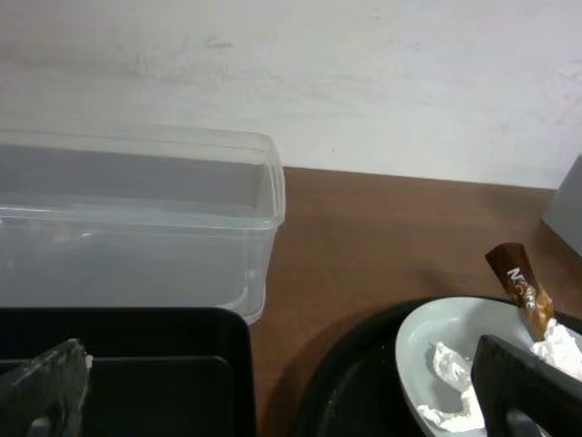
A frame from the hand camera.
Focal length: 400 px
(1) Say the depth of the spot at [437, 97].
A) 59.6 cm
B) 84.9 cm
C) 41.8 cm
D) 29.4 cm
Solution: A) 59.6 cm
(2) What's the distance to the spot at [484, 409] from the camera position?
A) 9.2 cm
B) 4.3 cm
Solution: A) 9.2 cm
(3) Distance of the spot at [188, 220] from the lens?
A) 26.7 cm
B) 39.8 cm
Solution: A) 26.7 cm
